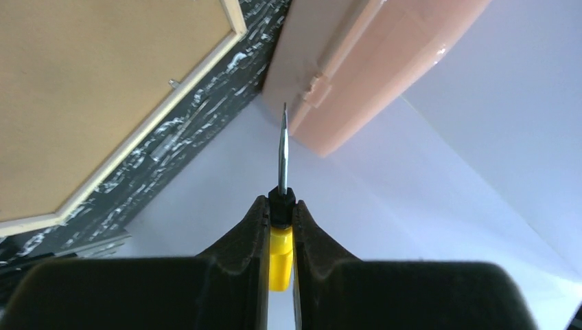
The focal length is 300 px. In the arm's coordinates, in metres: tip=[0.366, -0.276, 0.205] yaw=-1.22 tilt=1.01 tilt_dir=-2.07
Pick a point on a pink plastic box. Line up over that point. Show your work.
Pink plastic box: pixel (357, 69)
Spot straight below the gripper: above the picture
Error right in the picture ≈ 0.195 m
Error up in the picture ≈ -0.290 m
Picture right, in the arm's axes = (cos(yaw), sin(yaw)) = (cos(-1.22), sin(-1.22)) = (0.344, -0.939)
Picture up, in the arm's axes = (-sin(yaw), cos(yaw)) = (0.939, 0.344)
Move = error right * picture right + error up * picture up = 0.195 * (0.344, -0.939) + (-0.290) * (0.939, 0.344) = (-0.205, -0.283) m
Target = tip + move = (0.366, -0.276) + (-0.205, -0.283) = (0.161, -0.559) m
Length of the move = sqrt((-0.205)^2 + (-0.283)^2) = 0.349 m
Lined up before the move (within 0.02 m)? 0.349 >= 0.02, so no
